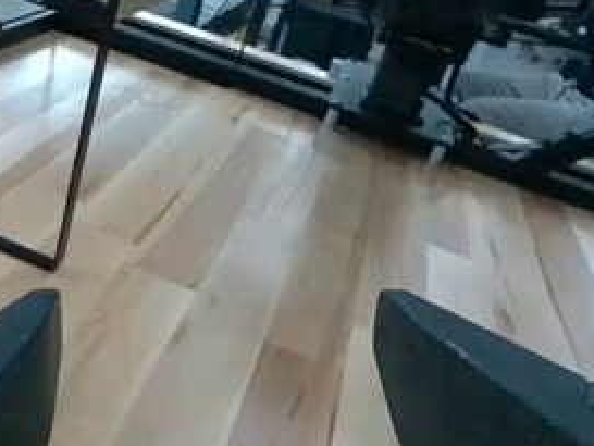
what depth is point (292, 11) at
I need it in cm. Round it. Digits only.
176
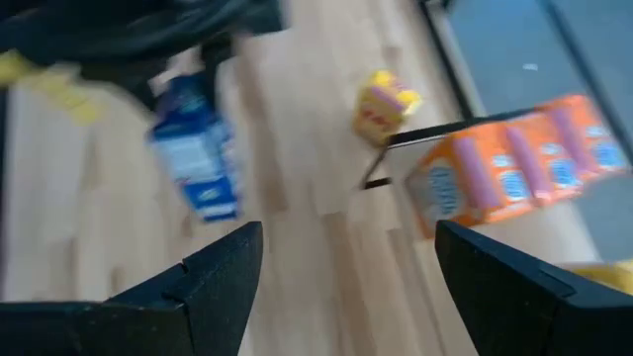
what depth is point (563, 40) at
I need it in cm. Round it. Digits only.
175
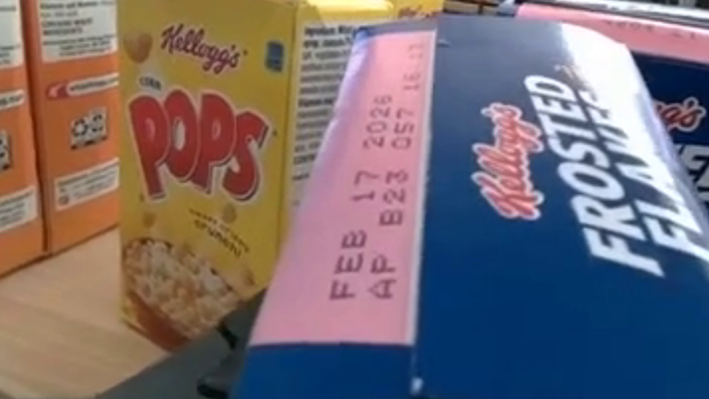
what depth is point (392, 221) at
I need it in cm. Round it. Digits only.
6
